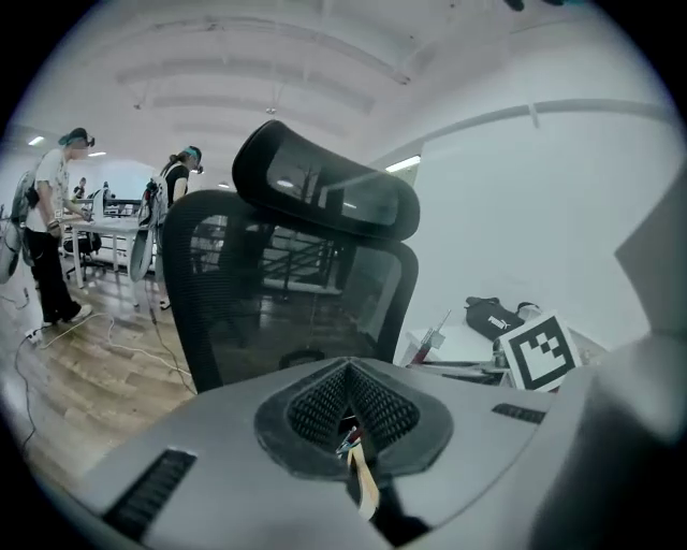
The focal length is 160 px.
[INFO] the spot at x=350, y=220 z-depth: 309 millimetres
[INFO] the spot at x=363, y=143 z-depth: 2404 millimetres
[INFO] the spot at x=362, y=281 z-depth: 361 millimetres
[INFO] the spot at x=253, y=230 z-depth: 226 millimetres
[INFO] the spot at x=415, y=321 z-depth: 1185 millimetres
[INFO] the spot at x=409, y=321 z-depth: 1239 millimetres
